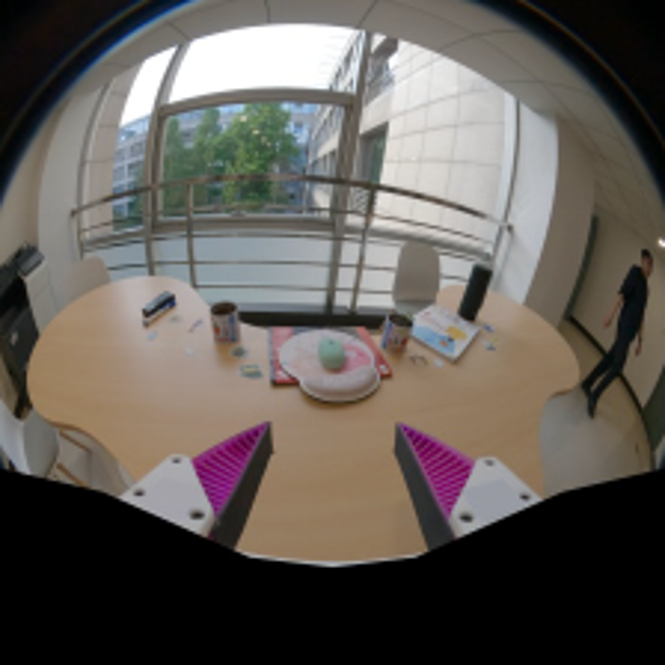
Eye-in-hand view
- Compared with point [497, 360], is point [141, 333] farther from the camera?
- no
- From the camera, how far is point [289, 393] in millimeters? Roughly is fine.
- 517 mm
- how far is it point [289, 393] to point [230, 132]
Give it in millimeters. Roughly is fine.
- 1781 mm
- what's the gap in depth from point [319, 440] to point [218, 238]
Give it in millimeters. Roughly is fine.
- 1271 mm
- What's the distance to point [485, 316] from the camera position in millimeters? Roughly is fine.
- 955 mm
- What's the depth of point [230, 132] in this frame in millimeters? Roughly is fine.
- 1264 mm
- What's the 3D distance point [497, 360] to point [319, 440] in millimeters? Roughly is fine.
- 617 mm
